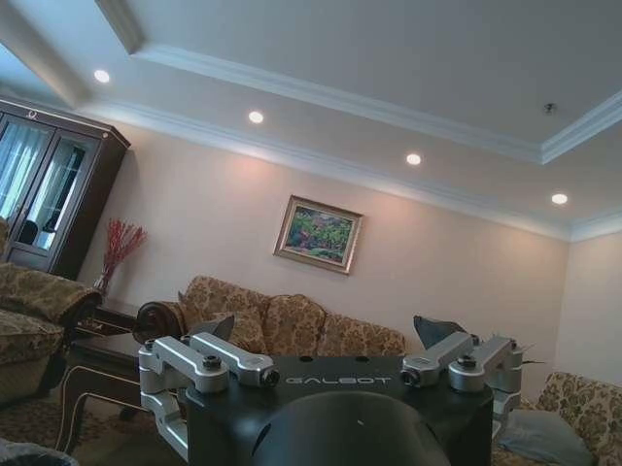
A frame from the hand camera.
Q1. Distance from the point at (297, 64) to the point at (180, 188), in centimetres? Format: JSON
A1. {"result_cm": 177.5}

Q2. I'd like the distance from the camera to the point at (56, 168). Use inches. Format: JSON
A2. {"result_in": 134.6}

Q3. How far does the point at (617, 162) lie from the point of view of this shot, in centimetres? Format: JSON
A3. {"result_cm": 267.9}

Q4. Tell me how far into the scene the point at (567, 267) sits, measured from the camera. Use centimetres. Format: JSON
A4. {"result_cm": 379.8}

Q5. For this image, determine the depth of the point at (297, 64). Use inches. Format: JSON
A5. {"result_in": 109.3}

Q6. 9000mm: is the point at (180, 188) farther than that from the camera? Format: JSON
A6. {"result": false}

